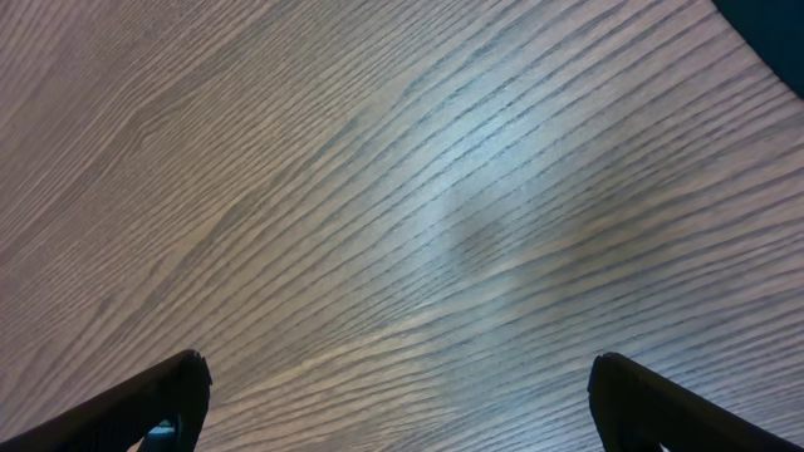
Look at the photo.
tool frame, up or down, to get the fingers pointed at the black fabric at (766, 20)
It's up.

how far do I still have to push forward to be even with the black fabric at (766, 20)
Roughly 131 millimeters ahead of the tips.

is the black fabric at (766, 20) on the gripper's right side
Yep.

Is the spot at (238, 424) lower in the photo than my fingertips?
Yep.

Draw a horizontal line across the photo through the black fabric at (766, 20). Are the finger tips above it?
Nope.

